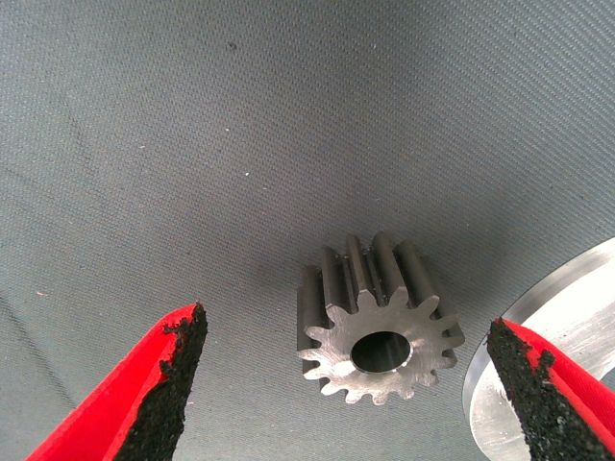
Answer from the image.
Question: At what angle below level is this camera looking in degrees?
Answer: 61°

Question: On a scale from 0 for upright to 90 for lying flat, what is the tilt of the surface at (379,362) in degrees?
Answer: 25°

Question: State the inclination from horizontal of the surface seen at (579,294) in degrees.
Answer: 2°

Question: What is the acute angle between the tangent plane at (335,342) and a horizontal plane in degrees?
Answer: 1°

